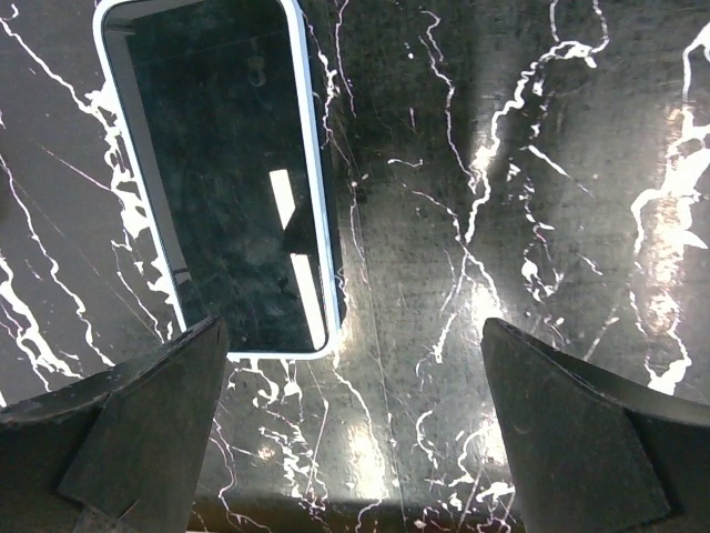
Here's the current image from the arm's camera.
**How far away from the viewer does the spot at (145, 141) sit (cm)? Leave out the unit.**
16.8

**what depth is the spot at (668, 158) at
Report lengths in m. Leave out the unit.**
0.153

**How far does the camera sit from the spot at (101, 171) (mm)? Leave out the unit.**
190

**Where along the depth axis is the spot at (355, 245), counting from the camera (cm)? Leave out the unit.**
18.6

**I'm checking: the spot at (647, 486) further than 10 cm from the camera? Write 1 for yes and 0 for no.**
0

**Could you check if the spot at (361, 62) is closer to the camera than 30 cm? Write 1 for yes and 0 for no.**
1

